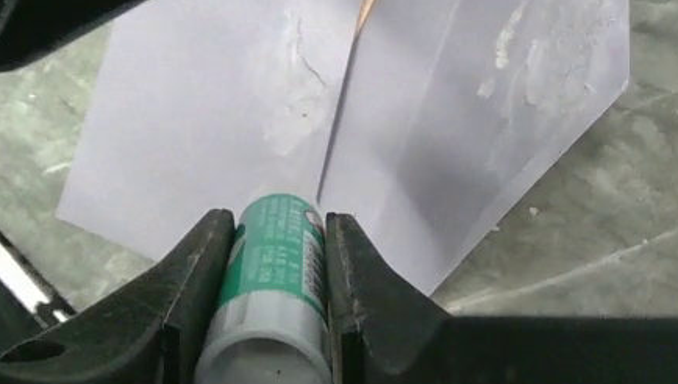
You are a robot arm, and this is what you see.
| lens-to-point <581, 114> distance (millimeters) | 189 |
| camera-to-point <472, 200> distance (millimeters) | 211 |
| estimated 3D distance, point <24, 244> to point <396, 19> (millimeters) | 163 |
